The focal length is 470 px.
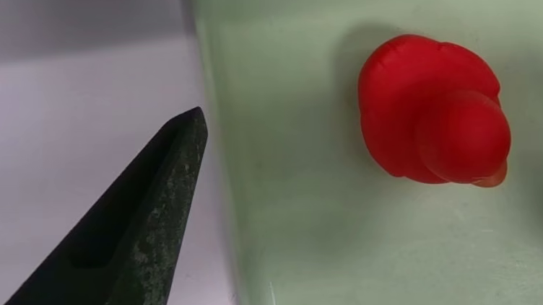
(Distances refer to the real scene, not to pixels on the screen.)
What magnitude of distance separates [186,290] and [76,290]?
0.110 meters

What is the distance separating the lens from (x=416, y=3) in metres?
0.155

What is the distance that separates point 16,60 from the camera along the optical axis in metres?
0.179

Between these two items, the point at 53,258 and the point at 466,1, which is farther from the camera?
the point at 466,1

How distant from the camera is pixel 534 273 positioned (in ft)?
0.524

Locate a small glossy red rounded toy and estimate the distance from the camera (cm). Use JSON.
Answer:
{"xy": [432, 109], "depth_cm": 12.8}

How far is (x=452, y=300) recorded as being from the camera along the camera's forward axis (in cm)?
16.5

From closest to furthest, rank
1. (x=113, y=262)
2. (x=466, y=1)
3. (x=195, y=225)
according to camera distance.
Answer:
(x=113, y=262), (x=466, y=1), (x=195, y=225)

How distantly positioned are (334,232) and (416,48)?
0.234 feet

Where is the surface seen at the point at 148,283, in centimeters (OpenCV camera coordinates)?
(-2.2, 2.3, 8.8)

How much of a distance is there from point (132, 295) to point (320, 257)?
0.324ft

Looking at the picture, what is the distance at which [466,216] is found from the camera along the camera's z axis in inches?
6.34

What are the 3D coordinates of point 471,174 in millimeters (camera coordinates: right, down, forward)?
(55, 6, 122)

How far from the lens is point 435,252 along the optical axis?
0.538 ft

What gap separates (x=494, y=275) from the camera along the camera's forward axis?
162mm

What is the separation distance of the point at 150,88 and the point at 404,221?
10.3 centimetres

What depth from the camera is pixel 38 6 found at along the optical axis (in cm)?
17.6

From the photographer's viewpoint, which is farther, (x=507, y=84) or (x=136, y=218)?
(x=507, y=84)
